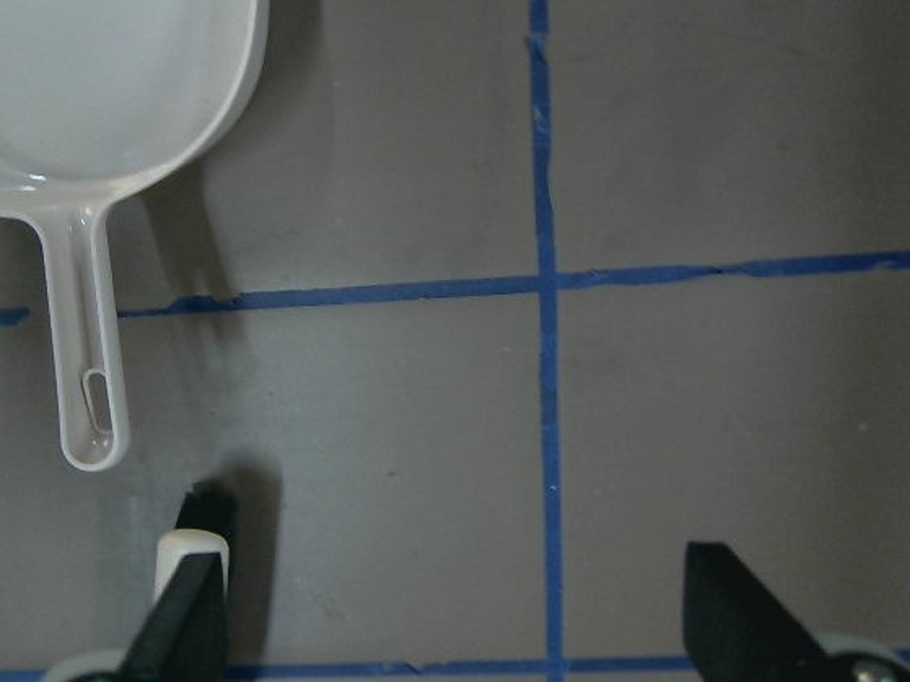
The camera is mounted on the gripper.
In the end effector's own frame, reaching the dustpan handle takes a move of 16.5 centimetres left, 2.2 centimetres up and 21.6 centimetres forward.
